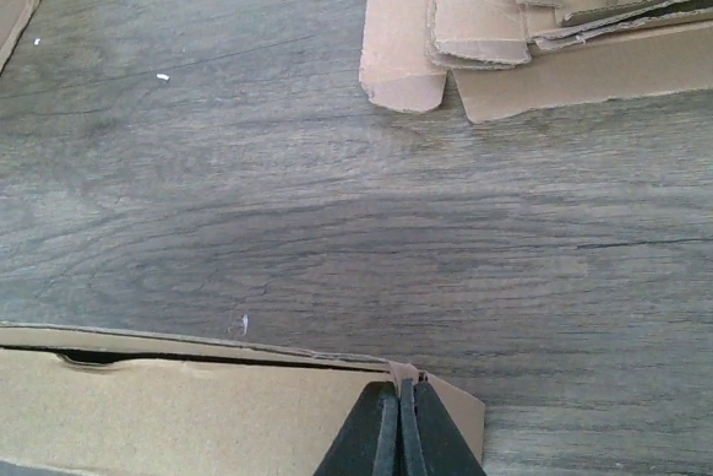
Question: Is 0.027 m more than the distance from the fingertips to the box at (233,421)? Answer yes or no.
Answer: No

